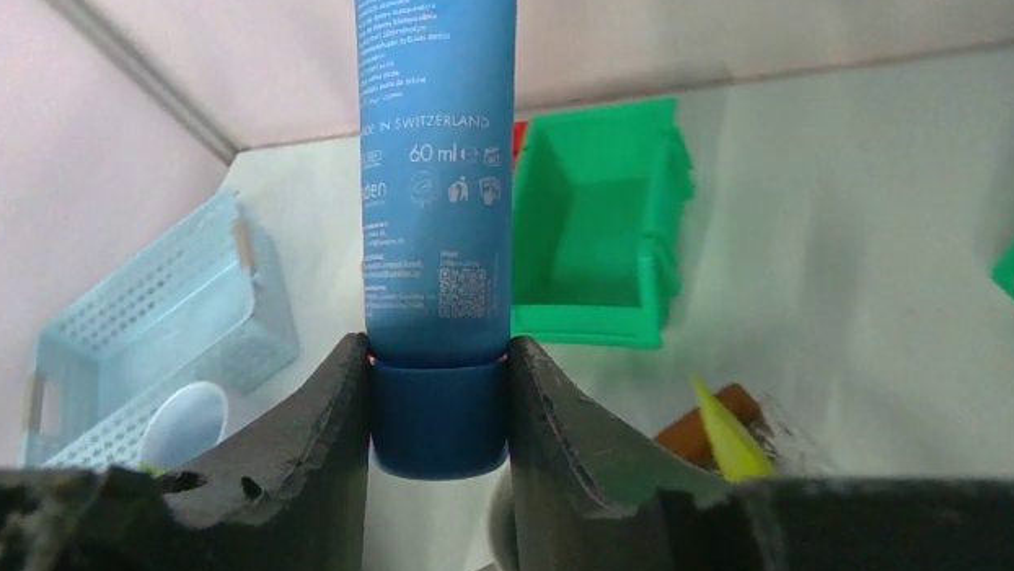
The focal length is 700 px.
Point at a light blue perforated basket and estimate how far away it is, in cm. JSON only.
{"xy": [185, 318], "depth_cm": 80.6}
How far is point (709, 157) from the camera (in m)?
0.558
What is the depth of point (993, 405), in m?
0.374
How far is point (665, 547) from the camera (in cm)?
4.8
